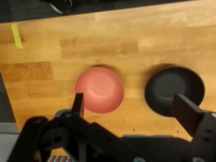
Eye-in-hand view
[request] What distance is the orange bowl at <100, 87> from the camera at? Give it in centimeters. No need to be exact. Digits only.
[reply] 62
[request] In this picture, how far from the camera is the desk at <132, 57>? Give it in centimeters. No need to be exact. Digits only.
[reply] 57
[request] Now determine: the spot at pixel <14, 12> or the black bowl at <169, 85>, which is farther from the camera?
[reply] spot at pixel <14, 12>
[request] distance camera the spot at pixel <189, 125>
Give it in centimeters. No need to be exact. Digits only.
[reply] 14
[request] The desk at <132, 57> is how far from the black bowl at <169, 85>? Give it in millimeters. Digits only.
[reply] 160
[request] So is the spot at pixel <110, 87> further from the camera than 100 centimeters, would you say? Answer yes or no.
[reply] No.
